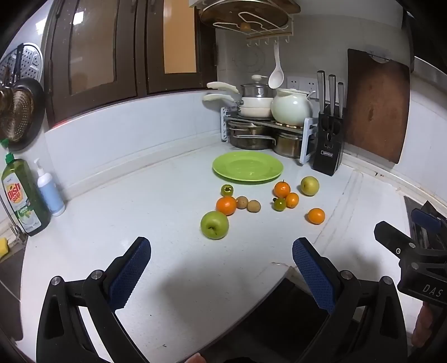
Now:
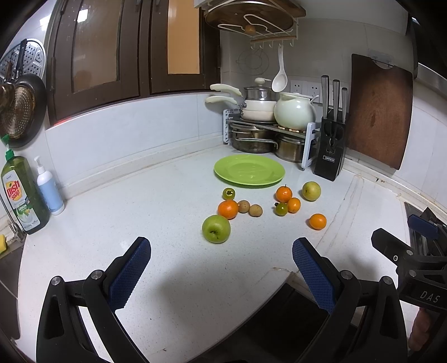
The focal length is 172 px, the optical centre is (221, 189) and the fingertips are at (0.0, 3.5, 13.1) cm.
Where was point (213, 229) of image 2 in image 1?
[212, 225]
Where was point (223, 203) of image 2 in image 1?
[222, 199]
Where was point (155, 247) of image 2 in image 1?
[154, 245]
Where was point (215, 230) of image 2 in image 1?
[213, 226]
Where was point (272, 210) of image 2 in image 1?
[271, 206]
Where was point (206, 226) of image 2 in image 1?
[204, 222]
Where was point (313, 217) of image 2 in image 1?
[312, 212]
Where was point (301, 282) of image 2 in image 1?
[301, 277]
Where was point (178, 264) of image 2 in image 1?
[177, 261]
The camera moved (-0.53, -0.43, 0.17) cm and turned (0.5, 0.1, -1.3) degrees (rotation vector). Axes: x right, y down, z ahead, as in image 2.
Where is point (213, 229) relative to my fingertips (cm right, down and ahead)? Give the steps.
In image 1: (212, 225)
Lens distortion: small
With the camera's turn undone = (212, 225) rotated by (-0.5, -0.1, 1.3) degrees = (211, 226)
Disparity in y = 226 - 229 = -3 px, too small to triangulate
Depth by eye ≈ 27.5 cm
Right of the camera ≈ -1.3 cm
Down from the camera ≈ 6.7 cm
Offset = (right, down, depth) - fingertips = (-1.3, 6.7, 27.5) - (0.0, 3.5, 13.1) = (-1.3, 3.2, 14.4) cm
Between the fingers? no
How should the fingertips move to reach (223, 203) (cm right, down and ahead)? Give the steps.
In image 1: (222, 199)
Lens distortion: small
With the camera's turn undone = (222, 199) rotated by (-0.5, -0.1, 1.3) degrees = (221, 201)
Disparity in x = 221 - 223 = -2 px, too small to triangulate
Depth by eye ≈ 34.2 cm
Right of the camera = (x - centre x) · depth / focal length = (223 - 221) · 34.2 / 172 = 0.4 cm
Down from the camera = (y - centre y) · depth / focal length = (203 - 189) · 34.2 / 172 = 2.8 cm
Offset = (right, down, depth) - fingertips = (0.4, 2.8, 34.2) - (0.0, 3.5, 13.1) = (0.4, -0.7, 21.1) cm
Between the fingers? no
